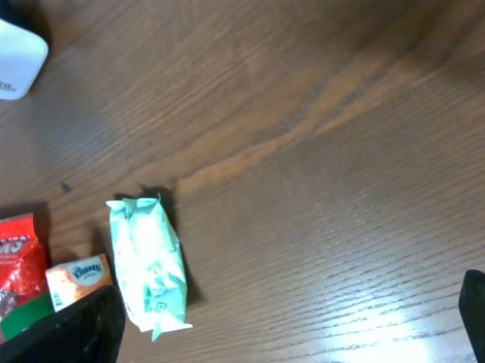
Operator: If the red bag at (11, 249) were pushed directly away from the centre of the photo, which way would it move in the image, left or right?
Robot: left
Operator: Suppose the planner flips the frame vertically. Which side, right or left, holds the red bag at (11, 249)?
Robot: left
